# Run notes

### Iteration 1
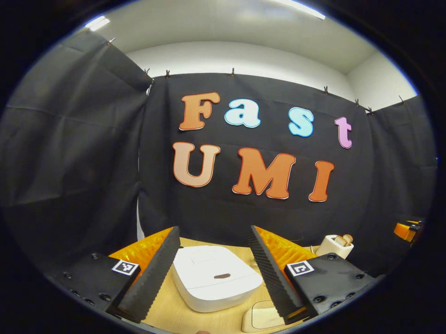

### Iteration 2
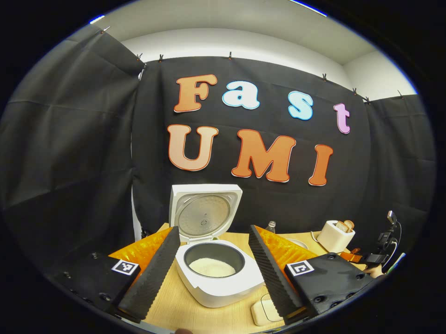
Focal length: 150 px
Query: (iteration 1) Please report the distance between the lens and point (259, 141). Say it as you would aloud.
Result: Eight hundred seventy-nine millimetres
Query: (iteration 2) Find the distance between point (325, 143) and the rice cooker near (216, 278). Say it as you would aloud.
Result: One thousand nine millimetres
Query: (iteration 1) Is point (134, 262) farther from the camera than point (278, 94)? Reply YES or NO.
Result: NO
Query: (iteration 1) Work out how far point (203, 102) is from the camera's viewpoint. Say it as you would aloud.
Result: Nine hundred thirty-nine millimetres
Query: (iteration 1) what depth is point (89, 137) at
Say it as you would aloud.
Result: Five hundred thirteen millimetres
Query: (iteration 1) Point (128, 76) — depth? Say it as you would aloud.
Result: Six hundred sixty-nine millimetres
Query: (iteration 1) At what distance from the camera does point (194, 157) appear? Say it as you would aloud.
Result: Nine hundred thirty millimetres
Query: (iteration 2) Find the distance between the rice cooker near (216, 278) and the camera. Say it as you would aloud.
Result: Two hundred eighty-nine millimetres
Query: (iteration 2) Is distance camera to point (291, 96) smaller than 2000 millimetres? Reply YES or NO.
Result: YES
